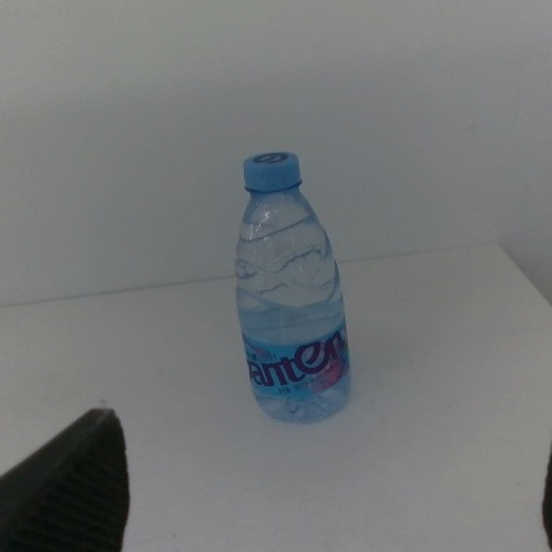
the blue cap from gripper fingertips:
273 millimetres.
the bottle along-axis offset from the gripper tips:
268 millimetres.
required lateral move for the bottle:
Left.
